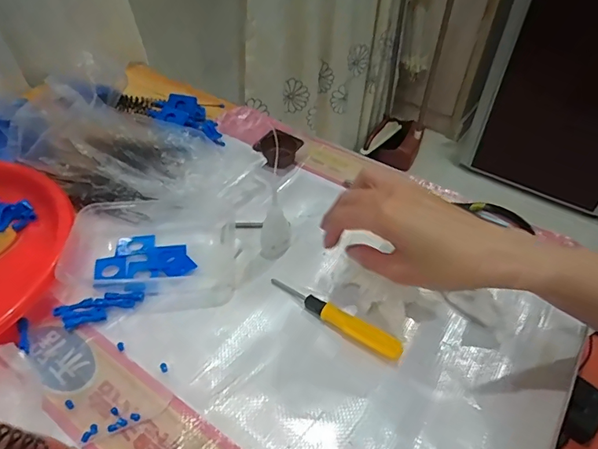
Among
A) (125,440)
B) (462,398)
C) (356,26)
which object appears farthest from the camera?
(356,26)

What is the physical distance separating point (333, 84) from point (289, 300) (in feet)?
4.042

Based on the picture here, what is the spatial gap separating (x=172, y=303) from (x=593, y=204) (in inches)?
102.79

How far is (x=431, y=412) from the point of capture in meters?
0.377

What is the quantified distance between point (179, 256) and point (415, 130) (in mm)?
1641

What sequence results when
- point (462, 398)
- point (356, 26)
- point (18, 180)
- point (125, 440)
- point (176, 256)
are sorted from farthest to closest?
point (356, 26)
point (18, 180)
point (176, 256)
point (462, 398)
point (125, 440)

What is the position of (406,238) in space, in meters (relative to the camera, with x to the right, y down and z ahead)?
(0.078, 0.010, 0.330)

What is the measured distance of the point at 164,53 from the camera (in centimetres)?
114.3

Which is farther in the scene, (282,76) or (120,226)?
(282,76)

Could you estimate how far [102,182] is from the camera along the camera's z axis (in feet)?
1.711

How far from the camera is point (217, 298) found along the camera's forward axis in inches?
17.54

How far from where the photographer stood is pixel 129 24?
2.472 ft

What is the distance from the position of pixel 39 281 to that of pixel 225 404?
236 millimetres

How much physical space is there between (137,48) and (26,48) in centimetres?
17.0

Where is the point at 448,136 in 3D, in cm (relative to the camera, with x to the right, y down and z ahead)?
(68.1, -40.0, 205.7)

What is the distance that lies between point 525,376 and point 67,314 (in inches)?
16.76

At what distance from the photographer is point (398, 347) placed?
39.8 cm

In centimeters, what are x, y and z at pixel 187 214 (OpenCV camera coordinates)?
(-13.0, -1.1, 51.5)

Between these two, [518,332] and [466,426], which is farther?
[518,332]

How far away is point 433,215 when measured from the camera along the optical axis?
0.331 meters

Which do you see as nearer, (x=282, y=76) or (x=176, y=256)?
(x=176, y=256)

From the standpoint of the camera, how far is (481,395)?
0.390 m

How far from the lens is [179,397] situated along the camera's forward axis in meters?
0.375
